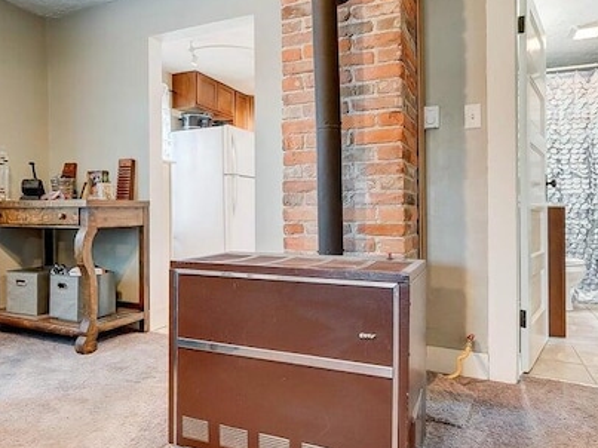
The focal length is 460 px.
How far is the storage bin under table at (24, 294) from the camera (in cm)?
301.8
